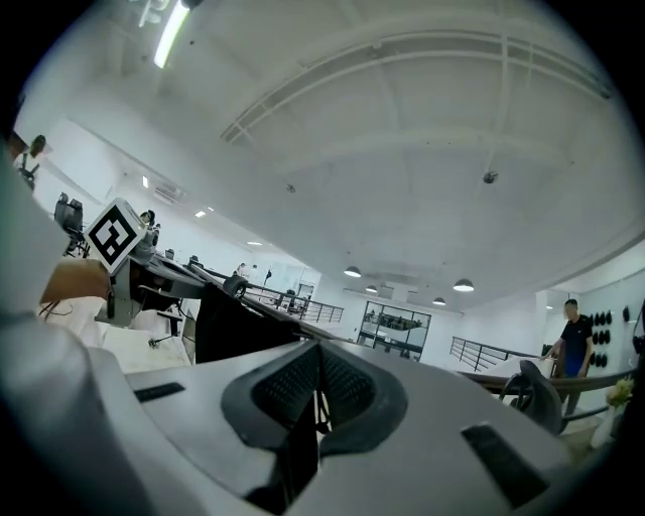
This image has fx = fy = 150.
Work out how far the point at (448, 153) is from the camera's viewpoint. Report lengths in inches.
Looks like 59.7 in.
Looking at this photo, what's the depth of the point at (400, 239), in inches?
The camera is 145.7 in from the point at (400, 239).
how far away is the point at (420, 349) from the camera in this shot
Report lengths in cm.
That's 529.5 cm.
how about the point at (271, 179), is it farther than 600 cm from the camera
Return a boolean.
False
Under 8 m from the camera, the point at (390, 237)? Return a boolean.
True
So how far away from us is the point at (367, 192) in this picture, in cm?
Around 281.4 cm.
